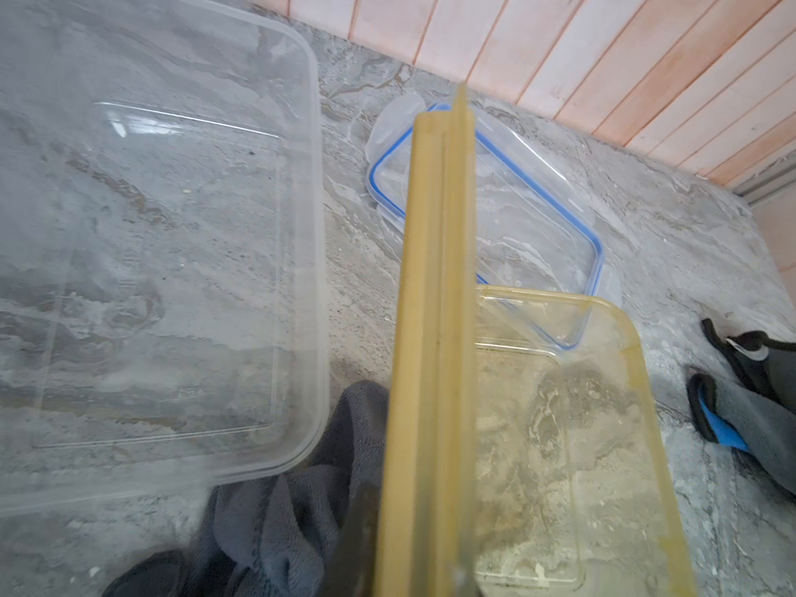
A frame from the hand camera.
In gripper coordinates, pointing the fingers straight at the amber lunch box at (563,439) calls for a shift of 12.8 centimeters to the right and 12.1 centimeters down.
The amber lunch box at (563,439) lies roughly 21.9 centimeters from the fingertips.
